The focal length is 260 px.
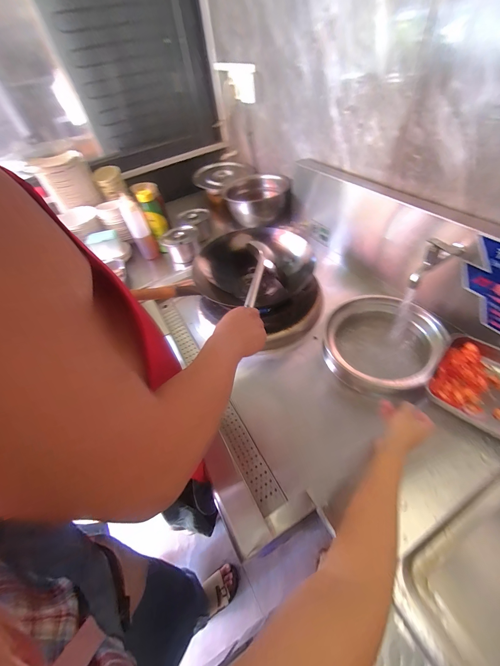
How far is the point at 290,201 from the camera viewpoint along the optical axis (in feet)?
3.72

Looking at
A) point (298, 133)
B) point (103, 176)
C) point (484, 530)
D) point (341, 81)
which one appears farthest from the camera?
point (103, 176)

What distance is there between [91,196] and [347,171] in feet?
3.52

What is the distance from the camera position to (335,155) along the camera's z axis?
877 millimetres

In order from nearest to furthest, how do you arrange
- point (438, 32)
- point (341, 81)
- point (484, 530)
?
1. point (438, 32)
2. point (484, 530)
3. point (341, 81)

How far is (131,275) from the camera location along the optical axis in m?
1.10

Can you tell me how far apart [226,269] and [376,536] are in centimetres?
77.6

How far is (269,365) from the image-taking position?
764 millimetres

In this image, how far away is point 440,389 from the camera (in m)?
0.57

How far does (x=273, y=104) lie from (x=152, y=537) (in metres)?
1.85

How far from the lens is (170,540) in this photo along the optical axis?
1.11m

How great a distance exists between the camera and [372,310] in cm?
80.1

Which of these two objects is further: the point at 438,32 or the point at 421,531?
the point at 438,32

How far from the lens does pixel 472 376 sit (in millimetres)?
575

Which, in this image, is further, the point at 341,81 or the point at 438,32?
the point at 341,81

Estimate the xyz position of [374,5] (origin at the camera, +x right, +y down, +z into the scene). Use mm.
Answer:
(290, -766, 614)

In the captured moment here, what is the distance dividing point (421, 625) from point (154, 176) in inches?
71.67

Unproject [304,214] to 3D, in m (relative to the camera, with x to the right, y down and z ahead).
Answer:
(0.254, -0.551, 1.218)

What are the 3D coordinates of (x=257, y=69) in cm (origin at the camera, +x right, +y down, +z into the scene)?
(3.2, -106.4, 106.4)

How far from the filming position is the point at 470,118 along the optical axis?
550mm

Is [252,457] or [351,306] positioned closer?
[252,457]

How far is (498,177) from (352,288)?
0.47 m

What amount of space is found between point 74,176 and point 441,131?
127.1cm
